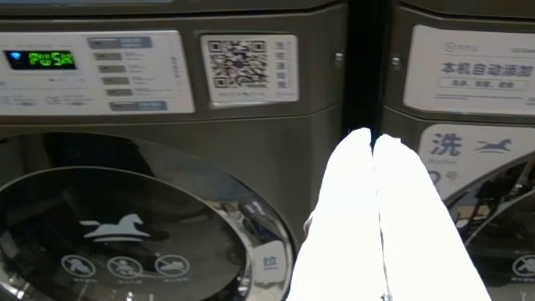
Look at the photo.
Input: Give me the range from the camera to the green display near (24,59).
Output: 53 cm
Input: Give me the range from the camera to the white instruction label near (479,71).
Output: 56 cm
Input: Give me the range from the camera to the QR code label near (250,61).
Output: 56 cm
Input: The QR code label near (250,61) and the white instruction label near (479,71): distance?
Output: 25 cm
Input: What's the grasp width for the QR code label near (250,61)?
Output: 10 cm
